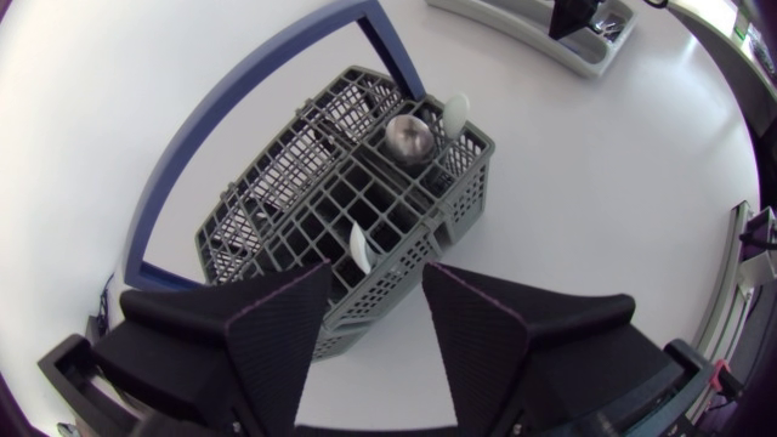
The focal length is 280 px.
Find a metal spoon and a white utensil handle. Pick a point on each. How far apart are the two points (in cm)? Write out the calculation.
Metal spoon: pixel (410, 137), depth ~ 14.9 cm
White utensil handle: pixel (362, 250), depth ~ 13.5 cm
Offset in the image plane ~ 6.5 cm
Depth offset = 14.9 - 13.5 = 1.4 cm
Total distance = sqrt(offset in the image plane**2 + depth offset**2) = sqrt(6.5**2 + 1.4**2) = 6.6 cm
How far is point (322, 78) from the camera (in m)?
0.419
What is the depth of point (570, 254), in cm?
21.2
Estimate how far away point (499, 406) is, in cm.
4.5
